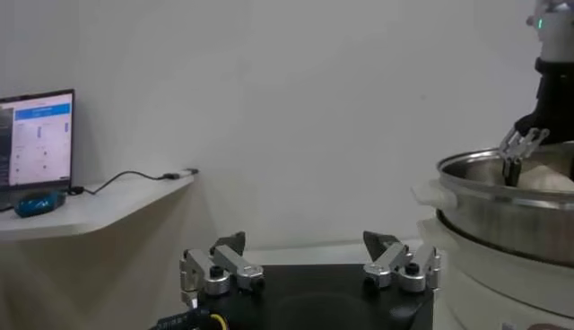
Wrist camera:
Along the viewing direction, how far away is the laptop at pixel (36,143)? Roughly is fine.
72 centimetres
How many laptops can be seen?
One
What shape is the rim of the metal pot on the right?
Round
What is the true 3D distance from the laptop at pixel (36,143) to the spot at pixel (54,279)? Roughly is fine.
41 centimetres
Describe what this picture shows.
A gripper's metal jaws are at the bottom of the view, with a laptop on a white surface to the left and a robot arm reaching into a steel pot on the right, against a plain pale wall.
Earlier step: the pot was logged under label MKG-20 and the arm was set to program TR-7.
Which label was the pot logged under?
MKG-20
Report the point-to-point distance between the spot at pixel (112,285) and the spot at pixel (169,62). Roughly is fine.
64 centimetres
